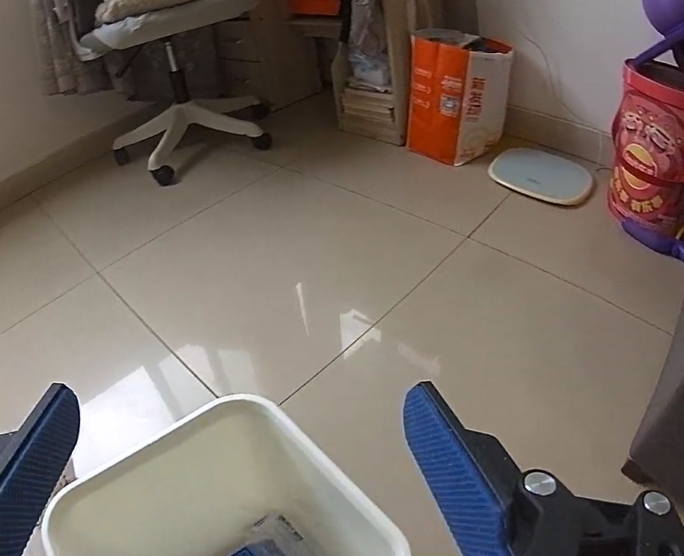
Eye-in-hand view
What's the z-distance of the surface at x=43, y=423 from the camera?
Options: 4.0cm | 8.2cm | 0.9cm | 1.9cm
8.2cm
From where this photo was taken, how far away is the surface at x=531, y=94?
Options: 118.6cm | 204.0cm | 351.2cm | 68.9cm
118.6cm
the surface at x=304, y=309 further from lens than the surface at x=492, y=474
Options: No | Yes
Yes
